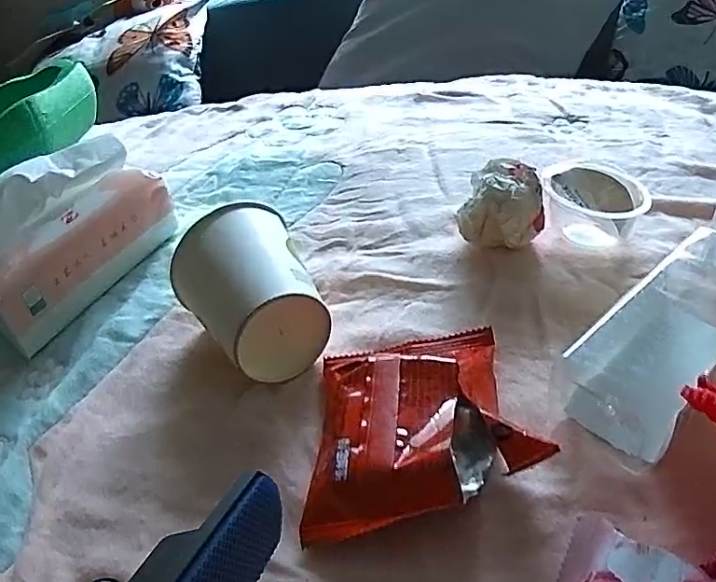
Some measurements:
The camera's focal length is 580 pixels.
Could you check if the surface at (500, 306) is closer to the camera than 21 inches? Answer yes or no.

Yes.

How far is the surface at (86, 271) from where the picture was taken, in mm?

365 millimeters.

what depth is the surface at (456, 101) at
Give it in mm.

539 millimeters.

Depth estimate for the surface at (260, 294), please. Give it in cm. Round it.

26 centimeters.

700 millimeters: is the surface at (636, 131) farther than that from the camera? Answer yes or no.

No.

